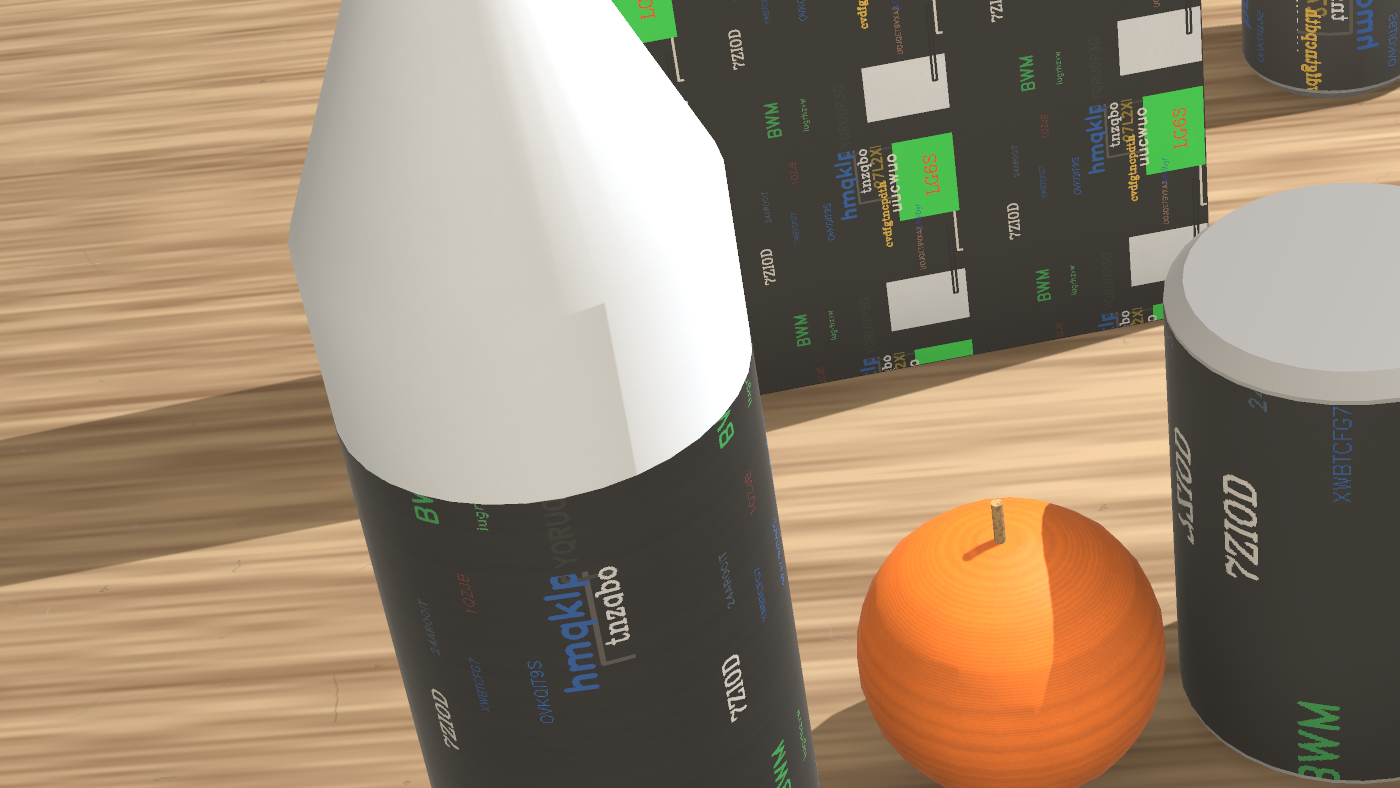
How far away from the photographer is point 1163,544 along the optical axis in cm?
67.5

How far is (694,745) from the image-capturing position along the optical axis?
1.695ft

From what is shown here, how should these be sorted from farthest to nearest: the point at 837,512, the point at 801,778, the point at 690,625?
the point at 837,512 → the point at 801,778 → the point at 690,625

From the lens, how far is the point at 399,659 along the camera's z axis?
529mm

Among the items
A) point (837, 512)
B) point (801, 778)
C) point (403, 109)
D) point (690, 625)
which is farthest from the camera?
point (837, 512)

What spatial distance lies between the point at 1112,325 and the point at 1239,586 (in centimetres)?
17.4

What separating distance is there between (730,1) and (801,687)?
0.648 ft

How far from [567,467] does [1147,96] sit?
0.28 metres

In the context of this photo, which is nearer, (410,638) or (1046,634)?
(410,638)

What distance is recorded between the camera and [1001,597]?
1.903 feet

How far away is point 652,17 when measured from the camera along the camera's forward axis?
2.214ft

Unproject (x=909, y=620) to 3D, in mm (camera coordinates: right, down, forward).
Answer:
(43, 47, 587)

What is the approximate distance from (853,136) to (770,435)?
0.270 feet

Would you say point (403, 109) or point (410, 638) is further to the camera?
point (410, 638)

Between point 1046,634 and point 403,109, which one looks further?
point 1046,634

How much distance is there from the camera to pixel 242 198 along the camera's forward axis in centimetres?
86.0

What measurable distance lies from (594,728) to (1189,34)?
278 millimetres

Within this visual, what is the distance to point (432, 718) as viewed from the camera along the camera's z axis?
525 mm

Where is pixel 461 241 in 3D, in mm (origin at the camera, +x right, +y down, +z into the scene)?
(-38, -24, 452)

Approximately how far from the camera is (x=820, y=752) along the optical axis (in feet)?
2.08

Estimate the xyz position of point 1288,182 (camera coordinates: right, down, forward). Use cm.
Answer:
(16.4, -5.9, 79.1)

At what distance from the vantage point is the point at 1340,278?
564mm

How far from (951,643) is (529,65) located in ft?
0.61
